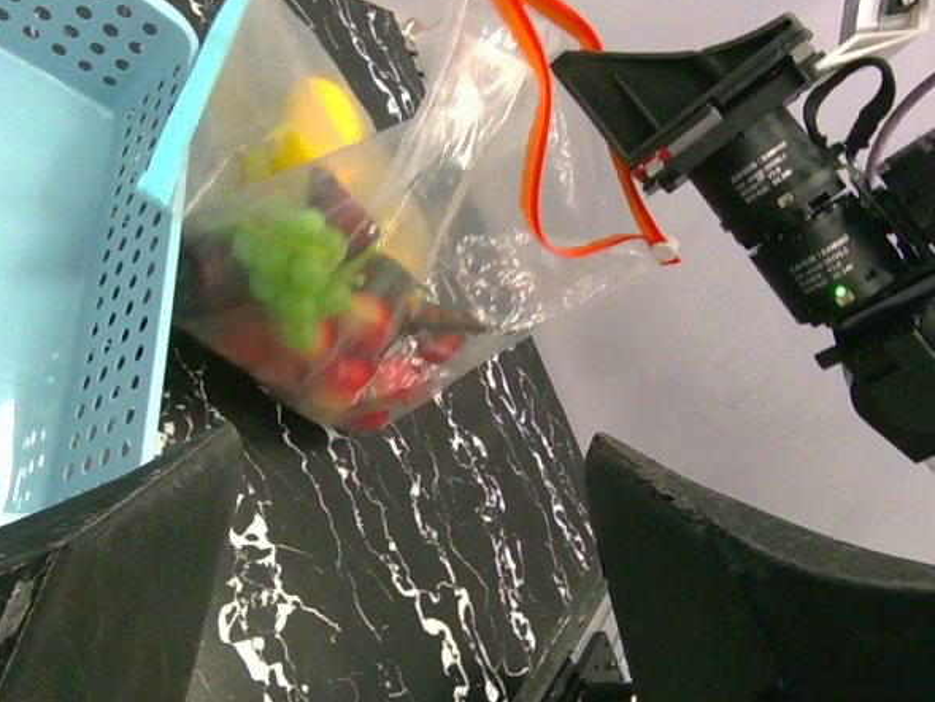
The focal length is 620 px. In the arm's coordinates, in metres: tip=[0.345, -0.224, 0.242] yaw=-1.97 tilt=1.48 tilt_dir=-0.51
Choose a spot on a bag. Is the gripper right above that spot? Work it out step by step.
Bag: at (361, 273)
Going straight down, the gripper lands at: (14, 577)
Offset right in the picture ≈ 0.077 m
Offset up in the picture ≈ 0.159 m
Picture right, in the arm's axes = (cos(yaw), sin(yaw)) = (cos(-1.97), sin(-1.97)) = (-0.389, -0.921)
Picture up, in the arm's axes = (-sin(yaw), cos(yaw)) = (0.921, -0.389)
Move = offset right × picture right + offset up × picture up = 0.077 × (-0.389, -0.921) + 0.159 × (0.921, -0.389) = (0.116, -0.133) m
Target = tip + move = (0.345, -0.224) + (0.116, -0.133) = (0.461, -0.357) m
Length of the move = √(0.116² + (-0.133)²) = 0.176 m
Lined up (within 0.02 m)? 0.176 ≥ 0.02, so no
